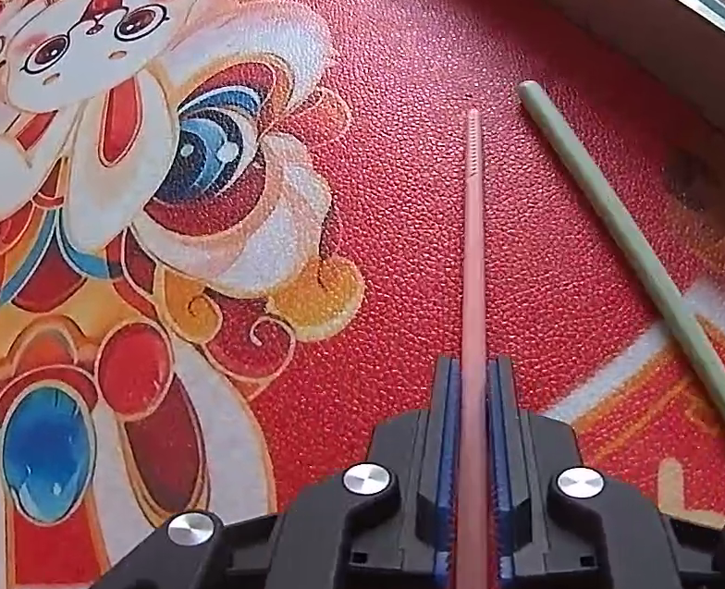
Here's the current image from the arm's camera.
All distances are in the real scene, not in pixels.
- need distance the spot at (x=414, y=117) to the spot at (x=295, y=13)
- Approx. 8.5 cm.
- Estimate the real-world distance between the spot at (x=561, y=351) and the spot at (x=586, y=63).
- Approx. 11.5 cm.
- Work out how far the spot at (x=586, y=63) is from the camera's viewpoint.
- Approx. 18.3 cm.
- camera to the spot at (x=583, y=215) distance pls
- Approx. 15.2 cm.
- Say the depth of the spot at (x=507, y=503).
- Approx. 8.2 cm.
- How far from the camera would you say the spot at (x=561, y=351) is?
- Approx. 13.4 cm.
